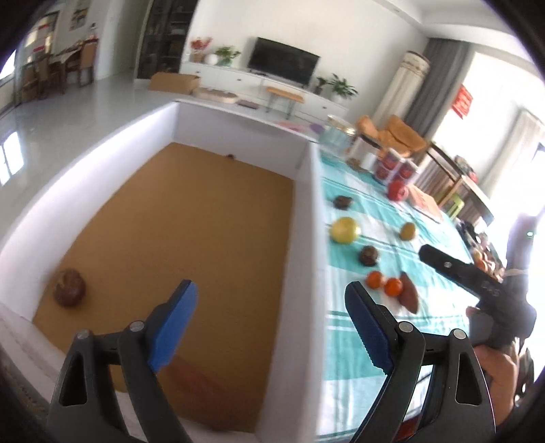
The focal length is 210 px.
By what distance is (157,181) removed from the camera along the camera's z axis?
318 mm

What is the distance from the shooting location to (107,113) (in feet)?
4.922

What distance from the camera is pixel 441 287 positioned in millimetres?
390

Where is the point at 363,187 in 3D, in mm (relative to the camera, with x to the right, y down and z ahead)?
(274, -112, 567)

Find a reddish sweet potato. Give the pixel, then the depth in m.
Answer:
(201, 378), 0.161 m

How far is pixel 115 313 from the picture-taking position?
169mm

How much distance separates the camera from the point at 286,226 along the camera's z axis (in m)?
0.344

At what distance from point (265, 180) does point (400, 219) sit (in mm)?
410

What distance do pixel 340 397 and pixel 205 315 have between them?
19.5cm

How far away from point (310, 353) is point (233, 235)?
203 mm

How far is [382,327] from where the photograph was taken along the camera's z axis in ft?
0.229

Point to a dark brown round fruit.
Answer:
(70, 288)

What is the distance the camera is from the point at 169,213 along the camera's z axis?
284 millimetres

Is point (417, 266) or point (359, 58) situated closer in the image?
point (417, 266)

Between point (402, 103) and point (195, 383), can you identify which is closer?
point (195, 383)

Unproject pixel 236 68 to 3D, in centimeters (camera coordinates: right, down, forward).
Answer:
(-45.8, -218.0, 230.6)

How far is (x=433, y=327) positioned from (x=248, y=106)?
2.724 meters

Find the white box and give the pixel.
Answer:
(306, 218)

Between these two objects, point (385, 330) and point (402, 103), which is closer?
point (385, 330)

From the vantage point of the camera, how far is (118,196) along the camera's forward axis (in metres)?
0.268
